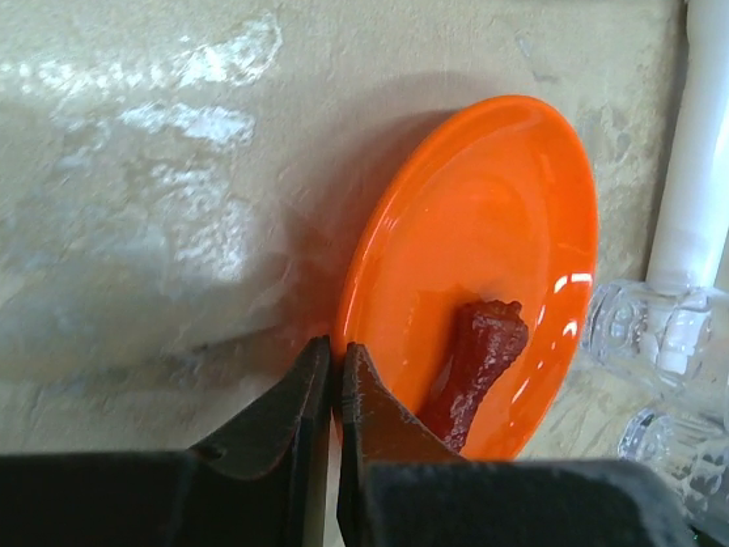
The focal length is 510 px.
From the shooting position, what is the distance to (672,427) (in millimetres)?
314

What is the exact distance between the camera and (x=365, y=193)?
0.17m

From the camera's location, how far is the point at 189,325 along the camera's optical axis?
0.14m

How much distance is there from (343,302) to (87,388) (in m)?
0.07

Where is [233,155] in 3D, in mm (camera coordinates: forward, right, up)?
(142, -36, 33)

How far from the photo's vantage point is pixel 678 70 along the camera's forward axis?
0.879ft

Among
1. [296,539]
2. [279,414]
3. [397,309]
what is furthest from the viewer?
[397,309]

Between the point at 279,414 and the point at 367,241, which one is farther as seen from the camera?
the point at 367,241

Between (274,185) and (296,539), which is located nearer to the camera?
(296,539)

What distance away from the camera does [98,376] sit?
0.13 metres

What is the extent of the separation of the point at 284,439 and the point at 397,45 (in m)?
0.13

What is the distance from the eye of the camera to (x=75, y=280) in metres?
0.12

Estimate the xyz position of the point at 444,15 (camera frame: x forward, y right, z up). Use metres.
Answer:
(0.173, 0.027, 0.089)

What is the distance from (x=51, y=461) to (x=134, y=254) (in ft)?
0.35

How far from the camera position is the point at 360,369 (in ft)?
0.38

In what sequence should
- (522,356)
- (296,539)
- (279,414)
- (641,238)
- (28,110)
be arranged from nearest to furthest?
(296,539) → (279,414) → (28,110) → (522,356) → (641,238)

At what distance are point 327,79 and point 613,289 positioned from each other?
0.617ft

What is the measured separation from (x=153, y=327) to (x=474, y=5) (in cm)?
15.2

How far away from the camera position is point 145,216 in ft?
0.43

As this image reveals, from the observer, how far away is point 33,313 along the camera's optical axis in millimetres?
121

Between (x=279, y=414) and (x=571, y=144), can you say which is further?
(x=571, y=144)

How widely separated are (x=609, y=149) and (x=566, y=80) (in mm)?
49

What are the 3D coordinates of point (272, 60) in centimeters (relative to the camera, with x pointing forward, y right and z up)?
(14.2, -2.6, 6.0)
